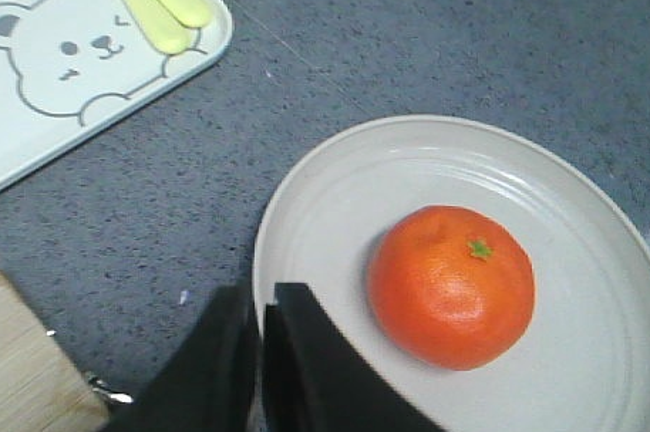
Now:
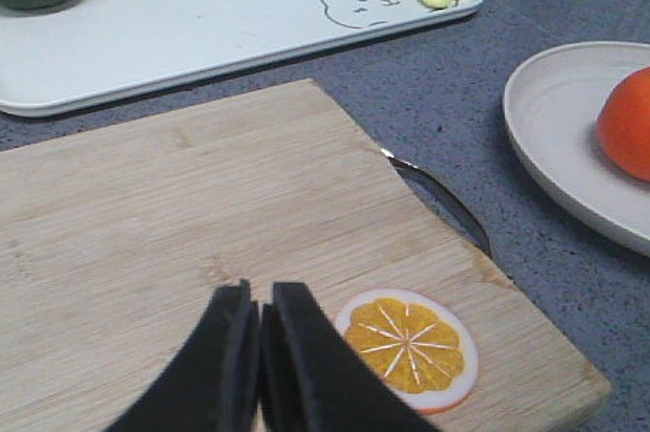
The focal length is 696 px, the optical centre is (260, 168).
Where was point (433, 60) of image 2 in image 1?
[172, 155]
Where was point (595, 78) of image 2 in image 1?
[367, 165]
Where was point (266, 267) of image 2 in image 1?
out of view
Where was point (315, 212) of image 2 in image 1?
out of view
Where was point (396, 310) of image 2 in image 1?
out of view
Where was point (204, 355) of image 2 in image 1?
on the gripper
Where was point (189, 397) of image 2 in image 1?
on the gripper
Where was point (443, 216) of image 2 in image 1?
out of view
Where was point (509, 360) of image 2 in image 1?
out of view
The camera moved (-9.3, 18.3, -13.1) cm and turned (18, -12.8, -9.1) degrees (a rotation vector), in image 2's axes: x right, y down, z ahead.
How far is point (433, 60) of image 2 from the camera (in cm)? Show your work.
Match in image 1: (172, 155)
Lens distortion: small
With the camera's turn undone = (172, 155) rotated by (-18, 12.8, 9.1) degrees = (314, 378)
Shift in y = 378 - 60 = 318 px
Pixels from centre = 378 - 168 = 210 px
Depth = (focal length * move down - pixels from centre * move ahead) / shift = (696 * 18.3 - 210 * (-13.1)) / 318 = (12736.8 - (-2751)) / 318 = 15487.8 / 318 = 48.7 cm
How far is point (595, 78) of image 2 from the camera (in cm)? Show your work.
Match in image 1: (367, 165)
Lens distortion: small
With the camera's turn undone = (367, 165) rotated by (-18, 12.8, 9.1) degrees = (527, 431)
Shift in y = 431 - 78 = 353 px
Pixels from centre = 431 - 168 = 263 px
Depth = (focal length * move down - pixels from centre * move ahead) / shift = (696 * 18.3 - 263 * (-13.1)) / 353 = (12736.8 - (-3445.3)) / 353 = 16182.1 / 353 = 45.8 cm
